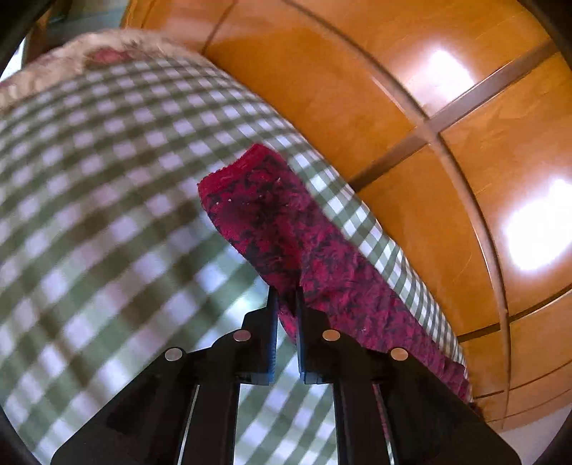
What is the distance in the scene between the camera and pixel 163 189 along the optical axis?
0.131 meters

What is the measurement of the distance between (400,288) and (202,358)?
0.839ft

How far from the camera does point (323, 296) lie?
0.173 meters

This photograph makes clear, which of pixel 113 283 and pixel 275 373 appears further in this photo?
pixel 275 373

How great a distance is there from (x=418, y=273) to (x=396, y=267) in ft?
0.228

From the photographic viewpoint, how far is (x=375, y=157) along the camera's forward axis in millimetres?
244

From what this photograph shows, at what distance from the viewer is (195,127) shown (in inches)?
6.69

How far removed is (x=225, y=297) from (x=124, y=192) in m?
0.096

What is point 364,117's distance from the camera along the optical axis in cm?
22.1

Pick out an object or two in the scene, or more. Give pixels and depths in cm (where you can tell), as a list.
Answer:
- checked cloth (107, 215): 10.0 cm
- pale floral cushion (89, 54)

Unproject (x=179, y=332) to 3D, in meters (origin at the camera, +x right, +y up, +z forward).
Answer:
(-0.059, -0.051, 0.103)

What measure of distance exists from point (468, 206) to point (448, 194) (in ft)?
0.108

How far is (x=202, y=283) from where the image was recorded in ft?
0.407

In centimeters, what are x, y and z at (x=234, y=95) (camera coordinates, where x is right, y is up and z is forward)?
(-6.4, 17.7, 22.3)

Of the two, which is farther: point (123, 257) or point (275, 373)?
point (275, 373)

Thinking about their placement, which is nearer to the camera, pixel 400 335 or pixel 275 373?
pixel 275 373

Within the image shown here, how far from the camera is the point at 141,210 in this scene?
116 mm

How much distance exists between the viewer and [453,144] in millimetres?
180
